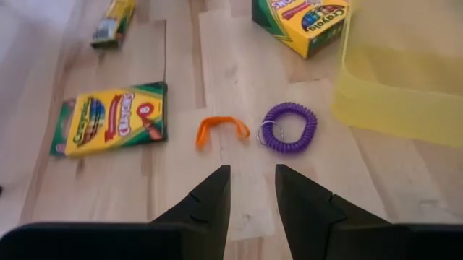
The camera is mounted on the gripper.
### To tow the yellow-and-green crayon box near 304,22 closer to the centre of the photo, which side of it should the rope be tied to, right or left? Format: JSON
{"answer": "left"}

### Which edge of the image, right or left, is the purple coil near 286,107 closer to than the gripper is? Format: JSON
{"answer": "right"}

